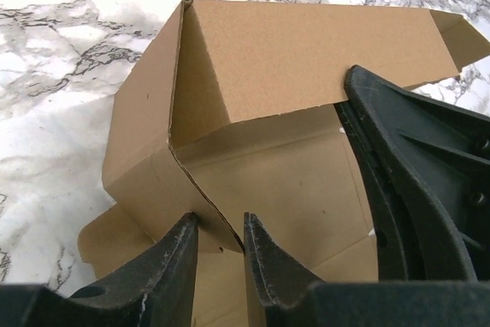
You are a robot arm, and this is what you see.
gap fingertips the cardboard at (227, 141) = 100 mm
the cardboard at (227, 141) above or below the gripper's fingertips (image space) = above
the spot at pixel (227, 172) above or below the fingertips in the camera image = above
